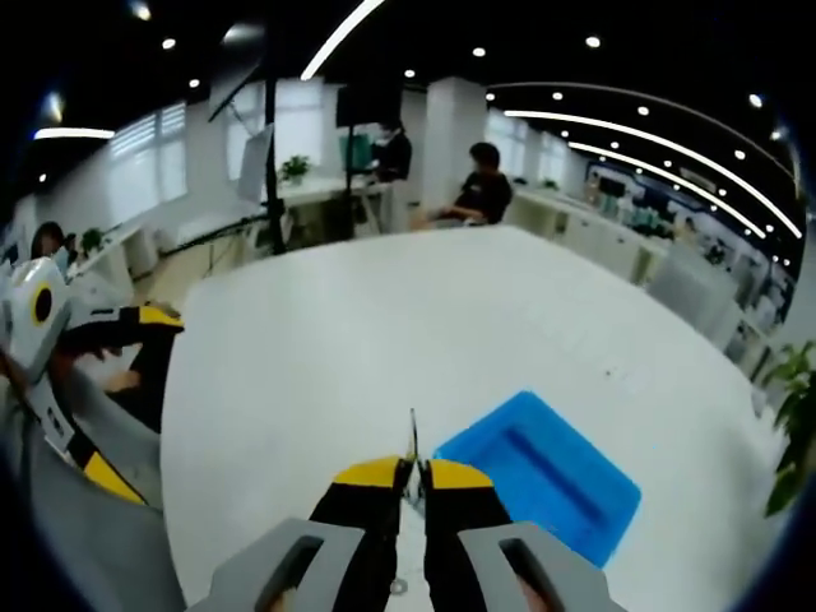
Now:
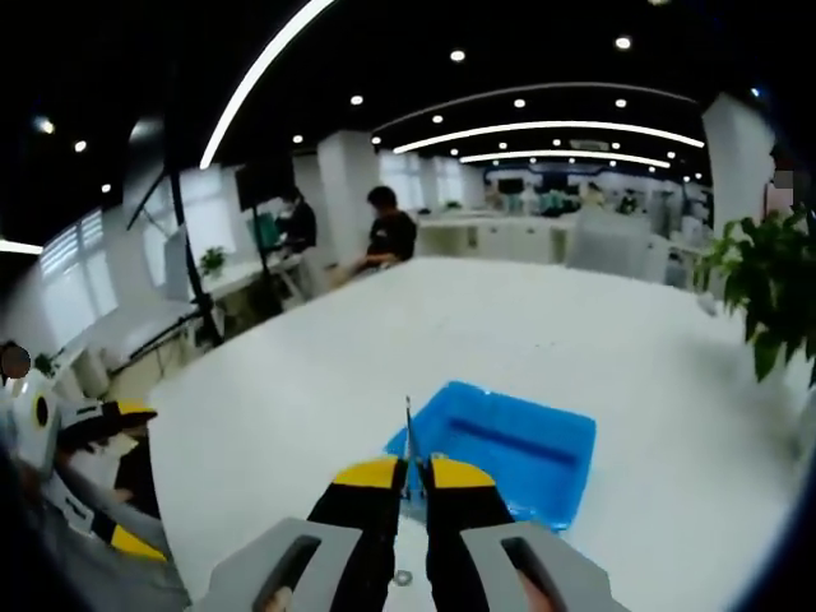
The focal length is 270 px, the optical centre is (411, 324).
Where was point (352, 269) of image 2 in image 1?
[435, 214]
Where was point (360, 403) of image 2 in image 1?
[415, 370]
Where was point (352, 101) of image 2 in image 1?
[474, 52]
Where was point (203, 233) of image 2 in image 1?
[290, 141]
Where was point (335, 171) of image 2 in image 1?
[442, 115]
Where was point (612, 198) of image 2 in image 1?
[703, 241]
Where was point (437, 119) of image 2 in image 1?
[557, 96]
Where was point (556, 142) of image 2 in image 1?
[667, 163]
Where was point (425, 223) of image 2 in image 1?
[520, 193]
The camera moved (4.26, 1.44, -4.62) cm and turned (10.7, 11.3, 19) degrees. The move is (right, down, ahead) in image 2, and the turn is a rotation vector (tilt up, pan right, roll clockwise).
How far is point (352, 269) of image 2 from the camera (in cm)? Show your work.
Match in image 1: (435, 214)
Lens distortion: small
Corrected for the turn = (435, 214) rotated by (-10.7, -11.3, -19) degrees = (355, 274)
Parallax in y = 274 - 269 = 5 px, too small to triangulate
Depth by eye ≈ 223.3 cm
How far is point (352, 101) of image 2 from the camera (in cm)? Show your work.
Match in image 1: (474, 52)
Lens distortion: too large to triangulate
Depth by eye ≈ 260.8 cm
